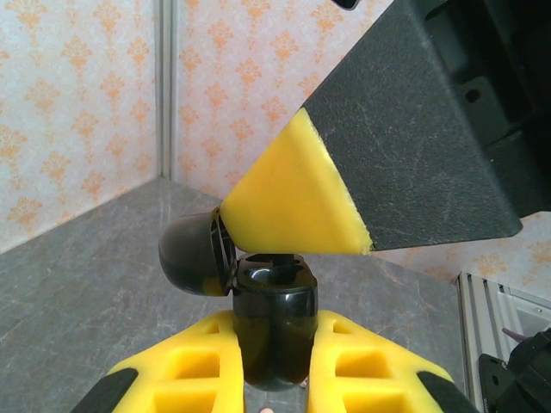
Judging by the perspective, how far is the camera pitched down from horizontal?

approximately 29°

